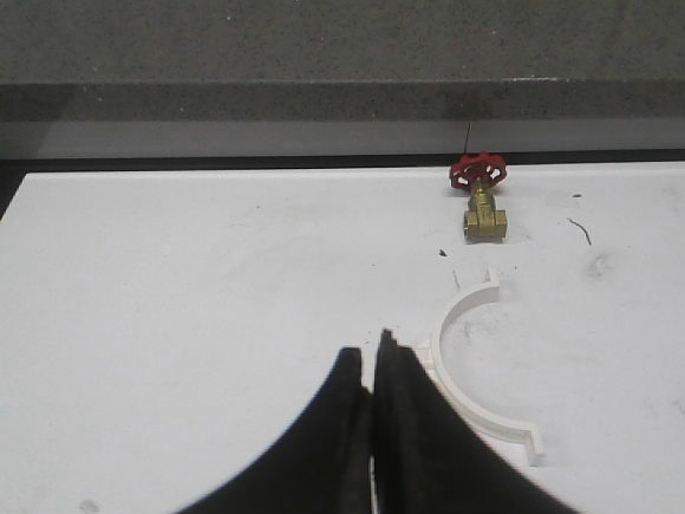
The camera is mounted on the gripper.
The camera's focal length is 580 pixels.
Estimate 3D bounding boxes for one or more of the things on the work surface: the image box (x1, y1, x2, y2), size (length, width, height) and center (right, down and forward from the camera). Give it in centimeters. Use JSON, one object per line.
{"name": "brass valve with red handle", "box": [450, 152, 507, 240], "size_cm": [7.9, 5.1, 4.4], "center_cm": [11.7, -5.4, 49.4]}

